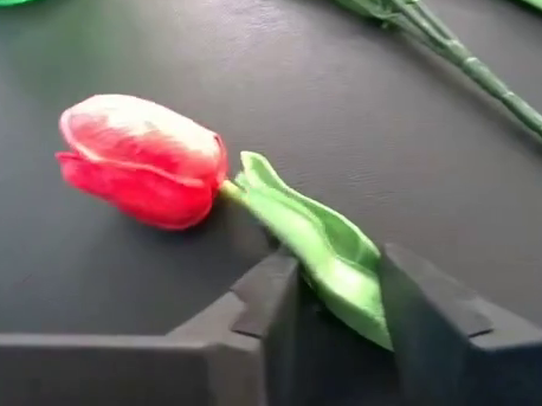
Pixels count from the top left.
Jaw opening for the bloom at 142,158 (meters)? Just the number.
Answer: 0.030
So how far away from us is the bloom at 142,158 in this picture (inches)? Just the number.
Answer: 3.9
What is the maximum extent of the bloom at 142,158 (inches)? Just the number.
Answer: 1.8
